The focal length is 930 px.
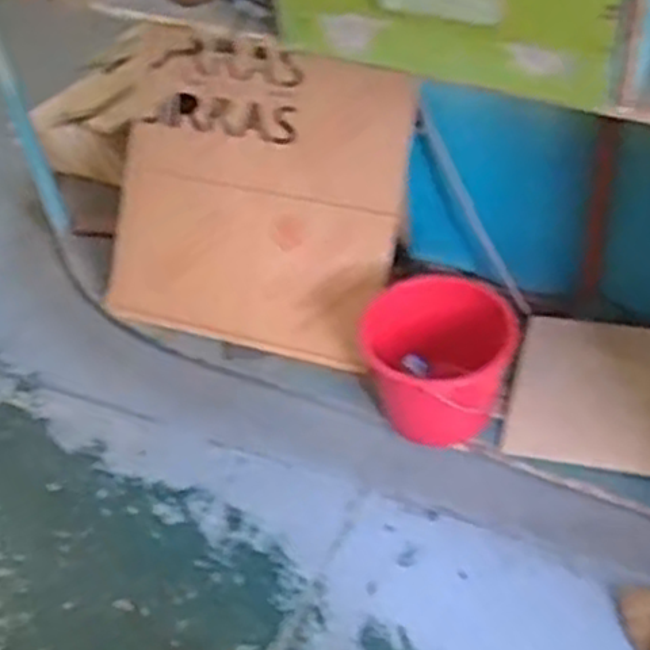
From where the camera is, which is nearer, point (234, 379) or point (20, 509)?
point (20, 509)

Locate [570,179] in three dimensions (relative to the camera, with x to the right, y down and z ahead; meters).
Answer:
(0.458, -0.271, 1.722)

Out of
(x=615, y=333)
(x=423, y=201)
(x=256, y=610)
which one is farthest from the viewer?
(x=423, y=201)

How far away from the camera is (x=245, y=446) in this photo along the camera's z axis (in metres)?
1.836

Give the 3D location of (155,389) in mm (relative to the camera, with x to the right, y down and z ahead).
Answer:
(-354, 135, 1968)

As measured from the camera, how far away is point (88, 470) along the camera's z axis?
6.047 feet

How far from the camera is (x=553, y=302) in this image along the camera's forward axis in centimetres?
192.8

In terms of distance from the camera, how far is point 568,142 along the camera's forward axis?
167.4cm

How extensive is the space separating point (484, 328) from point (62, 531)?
34.06 inches

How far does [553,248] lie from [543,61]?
2.372ft

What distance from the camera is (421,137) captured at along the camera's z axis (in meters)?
1.851

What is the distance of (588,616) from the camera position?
1.549 meters

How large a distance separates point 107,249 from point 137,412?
480mm

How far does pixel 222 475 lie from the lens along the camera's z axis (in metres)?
1.797

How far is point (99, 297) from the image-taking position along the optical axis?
2.125 metres

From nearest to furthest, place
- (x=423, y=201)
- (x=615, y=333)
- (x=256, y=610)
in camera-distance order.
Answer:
(x=256, y=610)
(x=615, y=333)
(x=423, y=201)

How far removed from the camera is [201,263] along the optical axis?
1.992 metres

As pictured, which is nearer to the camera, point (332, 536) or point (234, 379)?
point (332, 536)

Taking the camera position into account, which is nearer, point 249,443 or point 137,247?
point 249,443

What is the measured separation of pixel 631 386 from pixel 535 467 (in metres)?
0.240

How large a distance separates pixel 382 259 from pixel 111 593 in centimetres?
78.9

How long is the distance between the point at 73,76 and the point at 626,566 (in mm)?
1932

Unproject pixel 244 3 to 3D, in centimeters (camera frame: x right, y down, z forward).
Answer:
(-11.6, -46.7, 137.9)
